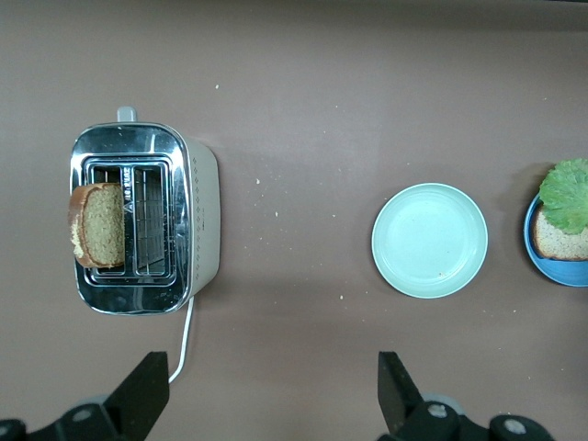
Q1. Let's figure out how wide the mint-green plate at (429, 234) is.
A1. 198mm

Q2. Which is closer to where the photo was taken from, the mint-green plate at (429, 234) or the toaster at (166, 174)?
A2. The toaster

